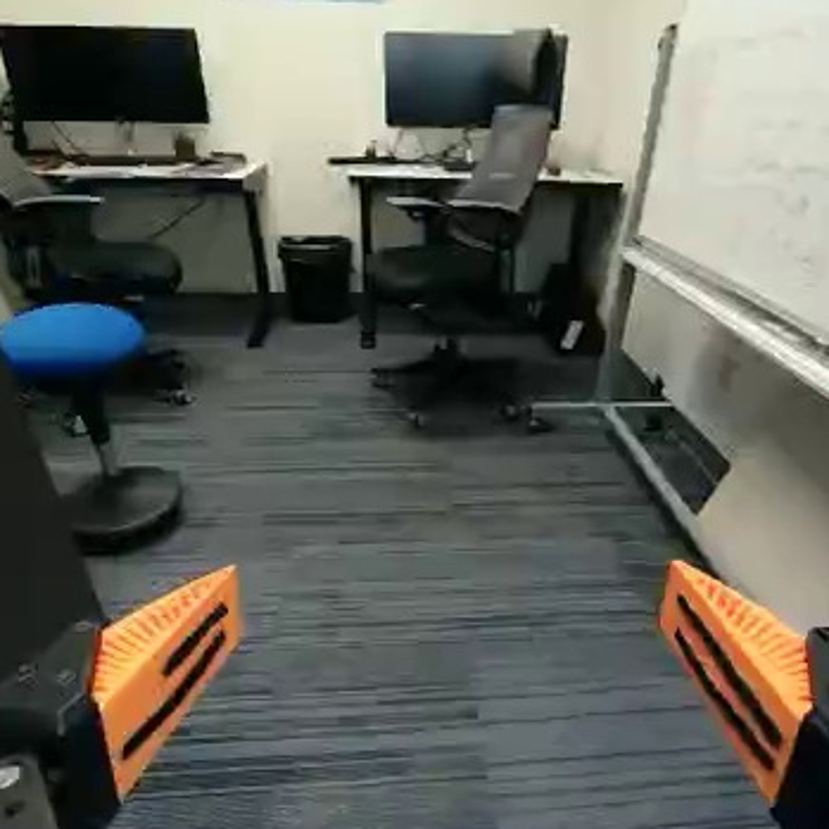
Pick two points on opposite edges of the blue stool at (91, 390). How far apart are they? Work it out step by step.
Physical size ≈ 59.5 cm
Opposite edges: (58, 304), (147, 532)
Size in the image = √((147 - 58)² + (532 - 304)²) = 245 px
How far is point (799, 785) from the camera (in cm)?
11.4
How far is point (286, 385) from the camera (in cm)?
237.2
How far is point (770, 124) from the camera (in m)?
1.136
